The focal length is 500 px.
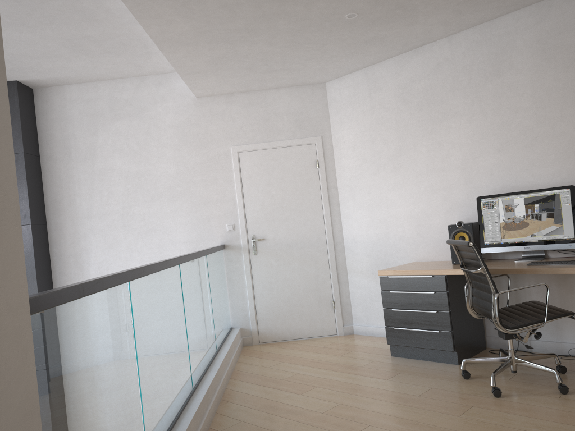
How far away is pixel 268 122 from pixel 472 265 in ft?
9.10

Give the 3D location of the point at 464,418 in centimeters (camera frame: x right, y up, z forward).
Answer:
(102, -117, 287)

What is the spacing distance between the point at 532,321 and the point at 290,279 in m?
2.63

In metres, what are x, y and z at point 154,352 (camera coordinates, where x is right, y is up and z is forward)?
(-0.68, -0.71, 2.56)

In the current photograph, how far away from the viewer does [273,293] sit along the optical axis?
530 cm

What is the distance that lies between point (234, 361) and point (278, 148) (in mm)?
2230

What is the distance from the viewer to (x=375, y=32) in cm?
403

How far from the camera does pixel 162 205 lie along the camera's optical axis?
17.5ft

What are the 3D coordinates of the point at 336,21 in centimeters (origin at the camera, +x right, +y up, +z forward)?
(36, 145, 373)

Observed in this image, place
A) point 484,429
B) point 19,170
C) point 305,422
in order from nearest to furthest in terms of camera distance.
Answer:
point 484,429 → point 305,422 → point 19,170

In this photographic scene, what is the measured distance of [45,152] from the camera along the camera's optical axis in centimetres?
537

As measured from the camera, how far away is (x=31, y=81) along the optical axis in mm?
5153

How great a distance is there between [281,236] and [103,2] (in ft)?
9.04

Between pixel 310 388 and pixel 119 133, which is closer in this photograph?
pixel 310 388

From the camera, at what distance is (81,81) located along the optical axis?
532cm

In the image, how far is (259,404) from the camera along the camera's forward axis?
137 inches

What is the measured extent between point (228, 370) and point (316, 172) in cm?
226

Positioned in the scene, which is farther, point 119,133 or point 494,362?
point 119,133

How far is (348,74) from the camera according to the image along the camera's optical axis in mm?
5114

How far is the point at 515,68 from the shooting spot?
3.94 m

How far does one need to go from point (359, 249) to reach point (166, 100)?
2.60 m

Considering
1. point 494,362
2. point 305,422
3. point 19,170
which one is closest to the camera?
point 305,422

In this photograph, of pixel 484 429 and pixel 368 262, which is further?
pixel 368 262
